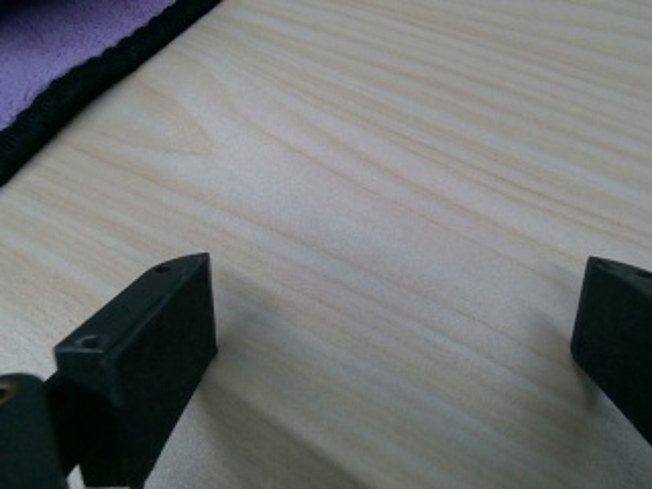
Point <151, 420> and point <131, 131> differ in depth, and the closer of them is point <151, 420>.
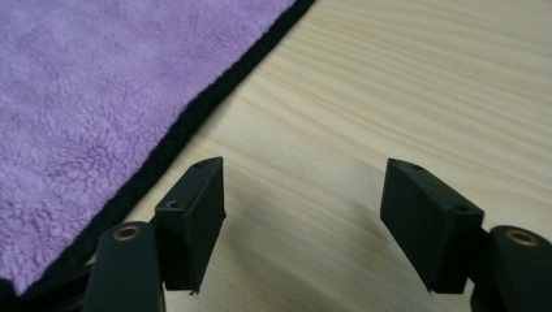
Point <165, 165> and point <512, 29> differ in depth, and the closer of them is point <165, 165>.
